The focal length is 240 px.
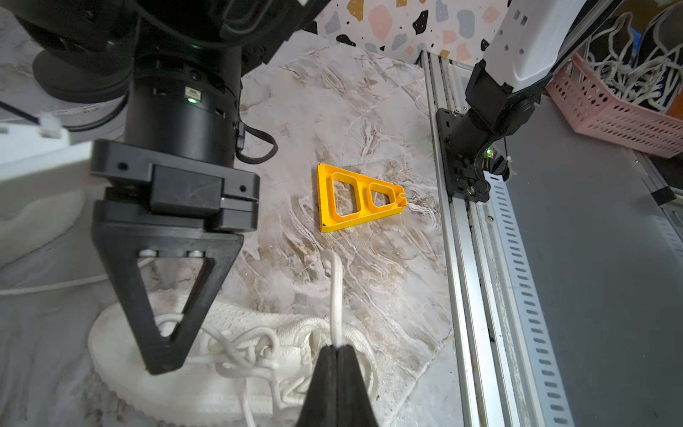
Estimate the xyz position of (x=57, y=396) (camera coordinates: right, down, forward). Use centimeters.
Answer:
(-22.3, 12.9, 18.9)

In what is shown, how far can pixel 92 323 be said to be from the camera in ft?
0.70

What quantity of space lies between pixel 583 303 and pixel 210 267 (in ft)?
1.60

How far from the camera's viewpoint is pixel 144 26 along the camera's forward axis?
0.12 metres

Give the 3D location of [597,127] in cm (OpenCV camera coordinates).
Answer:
(58.8, -20.2, 54.0)

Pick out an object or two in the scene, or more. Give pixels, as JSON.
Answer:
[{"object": "shoe", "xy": [229, 373]}, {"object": "white lace", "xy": [335, 291]}]

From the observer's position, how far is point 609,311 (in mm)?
351

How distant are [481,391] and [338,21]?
688mm

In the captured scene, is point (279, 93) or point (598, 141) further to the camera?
point (598, 141)

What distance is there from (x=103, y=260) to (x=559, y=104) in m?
0.87

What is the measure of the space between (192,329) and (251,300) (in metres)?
0.12

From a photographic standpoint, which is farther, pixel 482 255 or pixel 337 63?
pixel 337 63

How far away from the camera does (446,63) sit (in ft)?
1.97

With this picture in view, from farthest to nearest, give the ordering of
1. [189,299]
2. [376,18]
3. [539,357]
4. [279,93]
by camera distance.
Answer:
[376,18] → [279,93] → [539,357] → [189,299]

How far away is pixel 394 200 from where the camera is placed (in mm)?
341

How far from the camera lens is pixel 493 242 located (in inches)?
14.31

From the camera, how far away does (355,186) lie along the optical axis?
1.118 ft

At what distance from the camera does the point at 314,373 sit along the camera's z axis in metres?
0.08
